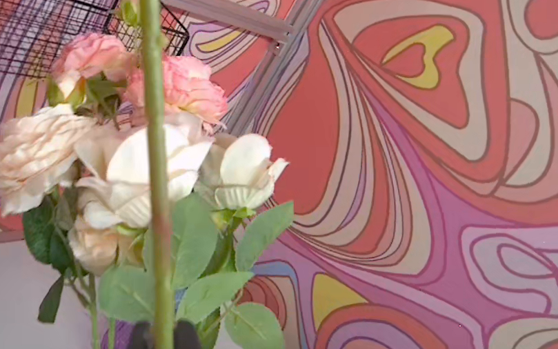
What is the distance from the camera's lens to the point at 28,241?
0.281 metres

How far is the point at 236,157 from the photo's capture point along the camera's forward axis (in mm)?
335

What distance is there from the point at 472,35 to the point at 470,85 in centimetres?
6.9

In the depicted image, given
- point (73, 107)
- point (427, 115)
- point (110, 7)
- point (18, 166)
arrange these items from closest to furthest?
1. point (18, 166)
2. point (73, 107)
3. point (110, 7)
4. point (427, 115)

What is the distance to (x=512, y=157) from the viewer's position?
2.421ft

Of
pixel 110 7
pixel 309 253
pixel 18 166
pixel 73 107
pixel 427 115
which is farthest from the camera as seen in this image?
pixel 309 253

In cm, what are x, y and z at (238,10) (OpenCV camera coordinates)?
(-6.7, -26.2, 76.8)

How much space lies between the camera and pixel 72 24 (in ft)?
1.942

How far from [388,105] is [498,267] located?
25.6 centimetres

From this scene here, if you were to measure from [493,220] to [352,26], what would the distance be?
35.0 centimetres

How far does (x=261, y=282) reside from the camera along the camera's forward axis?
3.220 ft

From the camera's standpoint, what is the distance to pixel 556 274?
0.722 meters

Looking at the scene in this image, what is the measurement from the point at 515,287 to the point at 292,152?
37.6cm

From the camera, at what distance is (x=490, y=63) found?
0.743m

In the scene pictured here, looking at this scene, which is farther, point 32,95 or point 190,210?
point 32,95

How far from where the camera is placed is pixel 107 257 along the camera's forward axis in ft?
0.893

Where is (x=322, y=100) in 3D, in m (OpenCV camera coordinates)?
(0.074, -0.132, 0.890)

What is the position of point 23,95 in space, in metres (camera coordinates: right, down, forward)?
(-0.369, -0.103, 0.603)

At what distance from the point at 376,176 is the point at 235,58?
12.26 inches

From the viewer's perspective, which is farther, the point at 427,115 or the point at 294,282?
the point at 294,282

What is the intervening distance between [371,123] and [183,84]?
57.6cm

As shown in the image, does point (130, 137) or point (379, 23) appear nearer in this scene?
point (130, 137)

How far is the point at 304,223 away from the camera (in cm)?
92.1
